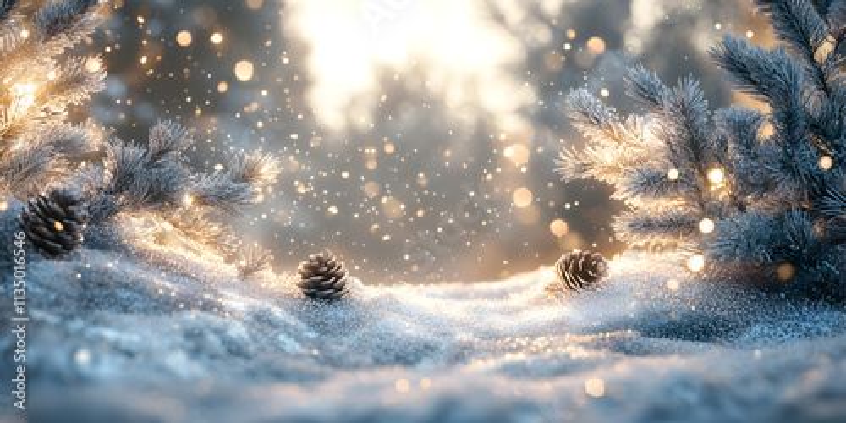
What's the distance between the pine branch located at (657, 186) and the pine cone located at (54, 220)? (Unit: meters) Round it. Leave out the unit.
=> 0.54
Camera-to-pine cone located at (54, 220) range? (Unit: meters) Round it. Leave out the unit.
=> 0.45
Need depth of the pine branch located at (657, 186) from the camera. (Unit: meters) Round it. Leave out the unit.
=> 0.59
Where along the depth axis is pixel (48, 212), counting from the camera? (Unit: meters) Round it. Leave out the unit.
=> 0.45
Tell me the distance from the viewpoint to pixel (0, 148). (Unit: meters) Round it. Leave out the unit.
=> 0.51
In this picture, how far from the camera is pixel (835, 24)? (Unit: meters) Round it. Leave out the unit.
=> 0.54
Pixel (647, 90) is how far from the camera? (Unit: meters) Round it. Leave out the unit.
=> 0.59
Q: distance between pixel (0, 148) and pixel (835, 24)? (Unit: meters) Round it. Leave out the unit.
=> 0.76
